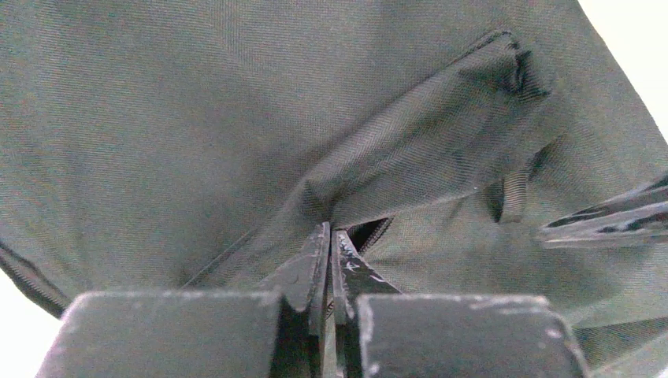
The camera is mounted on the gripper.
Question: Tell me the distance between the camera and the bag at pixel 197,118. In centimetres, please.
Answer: I'd say 15.9 cm.

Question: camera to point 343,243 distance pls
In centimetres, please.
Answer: I'd estimate 11.7 cm.

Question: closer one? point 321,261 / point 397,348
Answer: point 397,348

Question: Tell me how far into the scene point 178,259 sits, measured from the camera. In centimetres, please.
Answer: It's roughly 17.8 cm from the lens.

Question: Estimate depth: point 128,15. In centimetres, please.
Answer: 14.7 cm.

